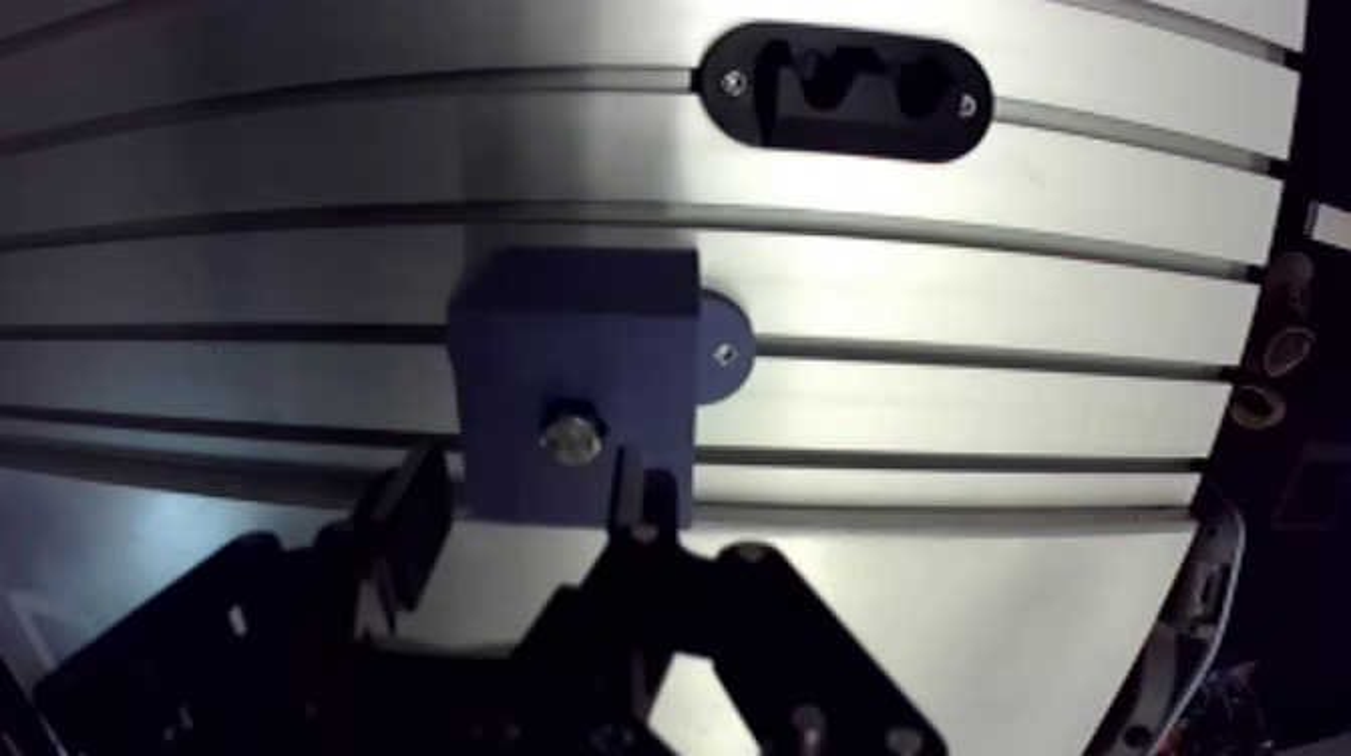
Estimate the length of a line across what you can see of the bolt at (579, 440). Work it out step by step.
Real size: about 1.8 cm
Edges: (541, 440), (600, 440)
Size in the image = 600 - 541 = 59 px
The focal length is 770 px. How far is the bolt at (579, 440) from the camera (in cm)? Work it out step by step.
Distance = focal length * real size / size in the image = 770 * 1.8 / 59 = 23.5 cm
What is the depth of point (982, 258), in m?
0.28
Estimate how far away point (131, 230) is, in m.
0.28
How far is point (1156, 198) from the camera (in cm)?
25.9
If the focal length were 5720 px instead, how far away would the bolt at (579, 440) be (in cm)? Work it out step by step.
Distance = focal length * real size / size in the image = 5720 * 1.8 / 59 = 174.5 cm
